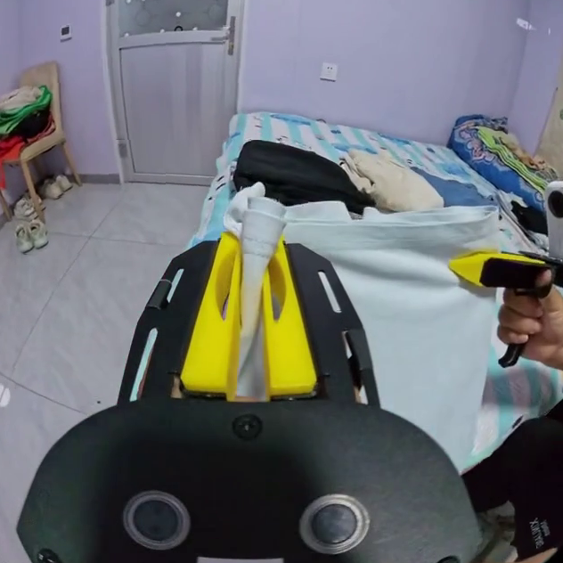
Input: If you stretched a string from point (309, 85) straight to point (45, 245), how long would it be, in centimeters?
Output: 196.8cm.
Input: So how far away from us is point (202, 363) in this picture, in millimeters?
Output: 71mm.
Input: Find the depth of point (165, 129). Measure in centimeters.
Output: 141.0cm.
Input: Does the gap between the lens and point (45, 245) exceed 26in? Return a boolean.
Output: True
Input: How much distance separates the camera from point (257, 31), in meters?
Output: 0.982m.
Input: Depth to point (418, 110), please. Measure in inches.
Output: 53.9in.
